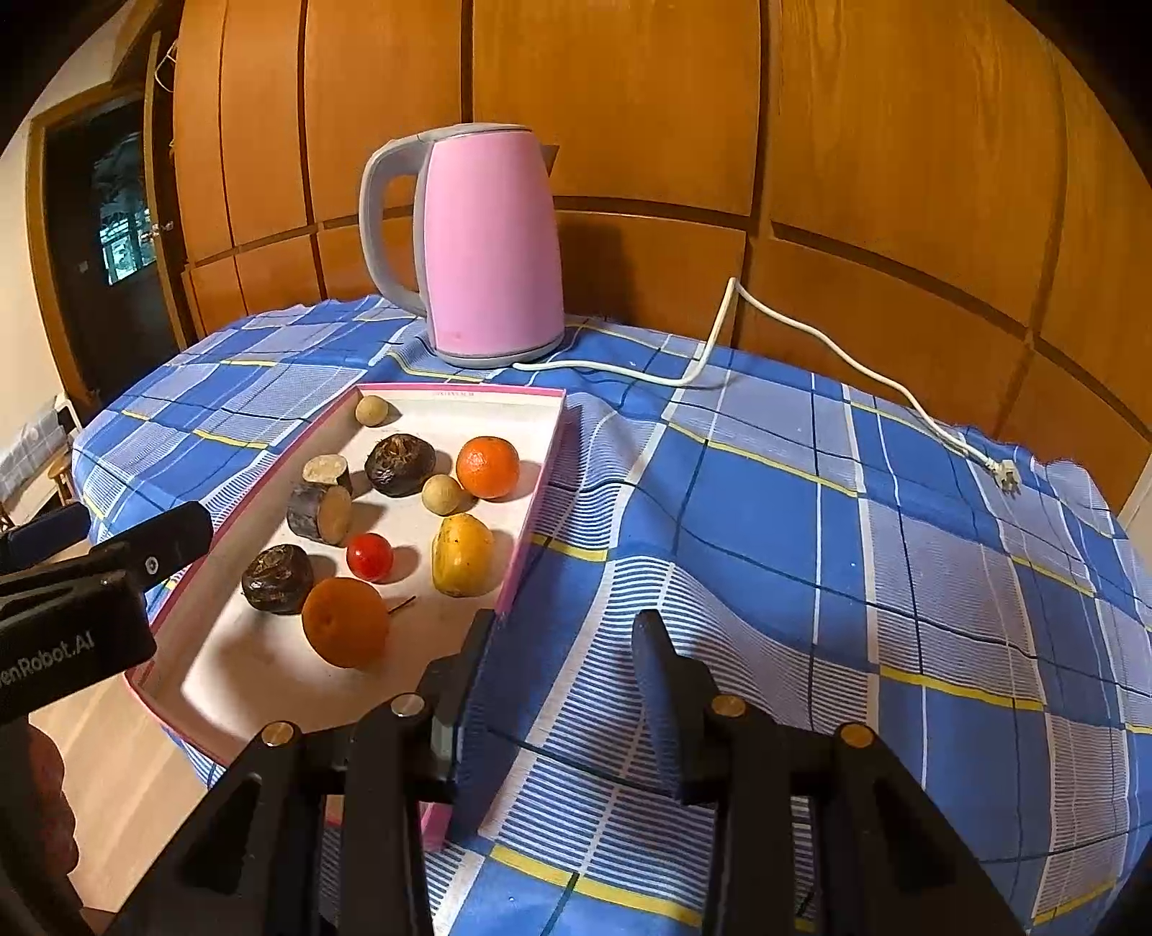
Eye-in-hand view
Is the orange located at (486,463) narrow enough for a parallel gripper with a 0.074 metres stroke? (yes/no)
yes
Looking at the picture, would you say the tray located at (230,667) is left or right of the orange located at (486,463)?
left
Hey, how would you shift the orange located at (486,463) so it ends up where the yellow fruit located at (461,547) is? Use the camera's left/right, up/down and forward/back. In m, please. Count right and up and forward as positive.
[-0.004, -0.045, -0.045]
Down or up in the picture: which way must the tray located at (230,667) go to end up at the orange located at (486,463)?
up
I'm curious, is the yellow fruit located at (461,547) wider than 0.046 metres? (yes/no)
no
